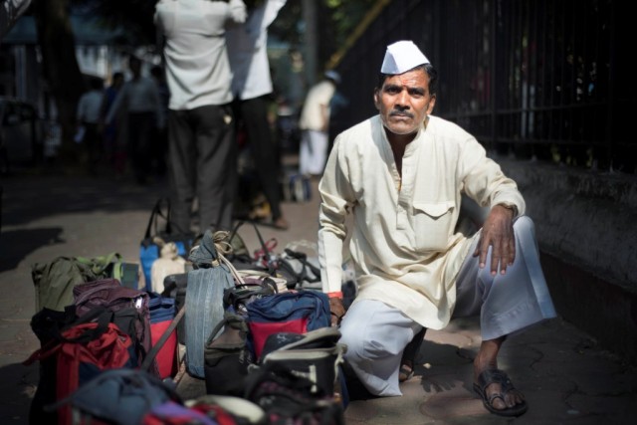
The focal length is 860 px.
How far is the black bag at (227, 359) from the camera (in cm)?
356.2
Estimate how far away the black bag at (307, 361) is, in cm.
313.5
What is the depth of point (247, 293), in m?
3.986
